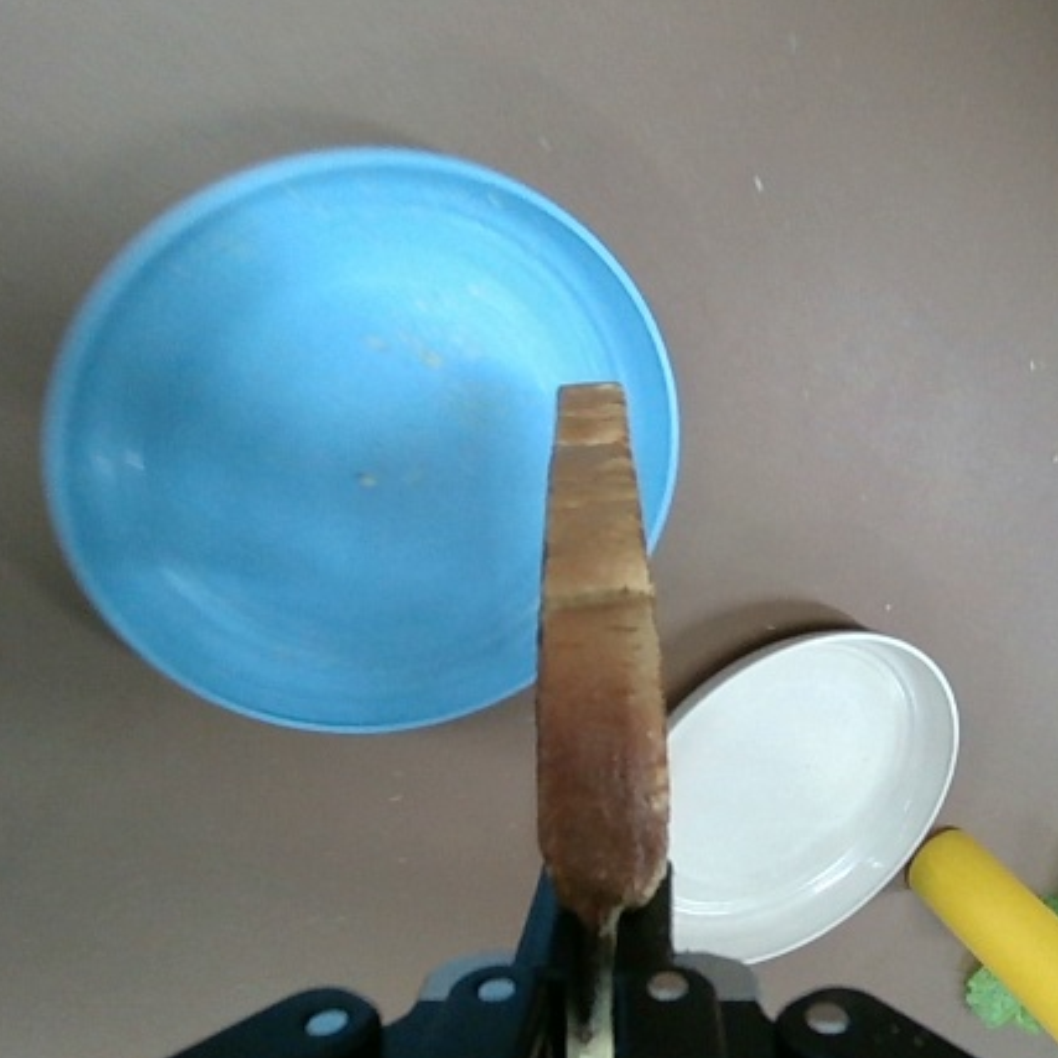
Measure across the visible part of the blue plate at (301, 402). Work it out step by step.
Physical span ≈ 19.6 cm
Edge pixels: (154, 663), (554, 206)
Apparent span = √((554 − 154)² + (663 − 206)²) = 607 px
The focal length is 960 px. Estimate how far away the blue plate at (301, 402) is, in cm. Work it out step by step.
Distance = focal length × physical span ÷ apparent span = 960 × 19.6 ÷ 607 = 31.0 cm
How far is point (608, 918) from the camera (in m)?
0.132
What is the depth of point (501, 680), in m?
0.371
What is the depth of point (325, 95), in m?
0.288
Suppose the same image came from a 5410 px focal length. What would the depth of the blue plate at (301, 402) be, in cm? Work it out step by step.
Distance = focal length × physical span ÷ apparent span = 5410 × 19.6 ÷ 607 = 174.7 cm
